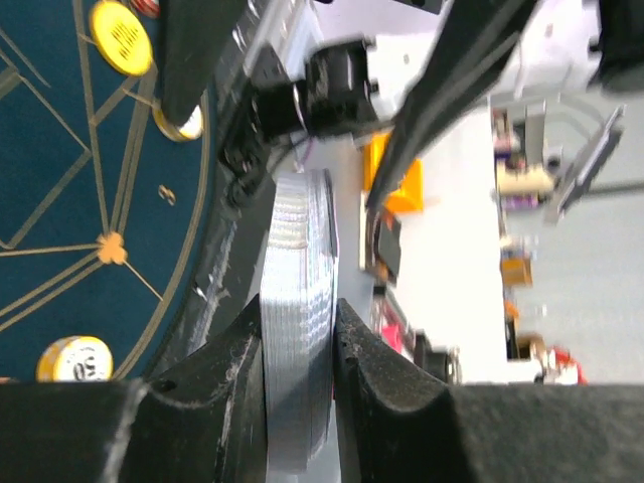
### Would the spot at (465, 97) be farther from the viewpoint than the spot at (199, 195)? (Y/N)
N

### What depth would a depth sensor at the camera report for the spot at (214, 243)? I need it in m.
0.419 metres

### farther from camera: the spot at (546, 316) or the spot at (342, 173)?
The spot at (546, 316)

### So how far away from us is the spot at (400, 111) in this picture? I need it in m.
0.141 metres

